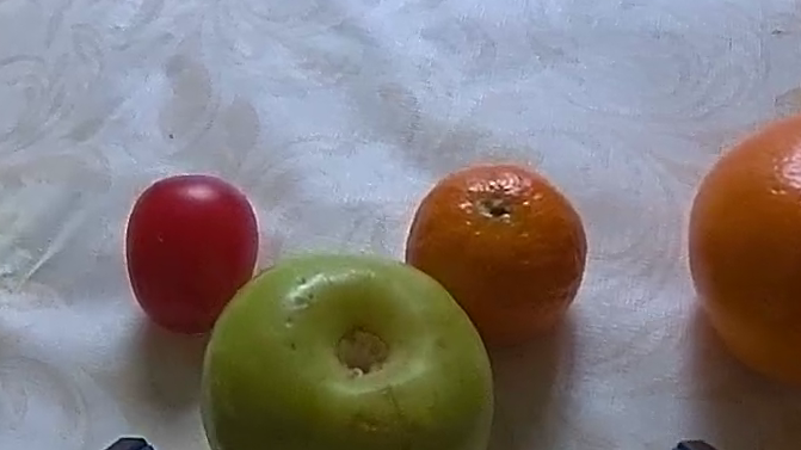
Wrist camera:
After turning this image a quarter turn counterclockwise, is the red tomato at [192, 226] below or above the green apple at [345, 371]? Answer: Below.
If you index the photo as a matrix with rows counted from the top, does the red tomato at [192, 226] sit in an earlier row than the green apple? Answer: Yes.
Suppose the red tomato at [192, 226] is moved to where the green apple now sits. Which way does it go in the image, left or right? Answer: Right.
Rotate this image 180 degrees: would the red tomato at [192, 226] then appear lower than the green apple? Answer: Yes.
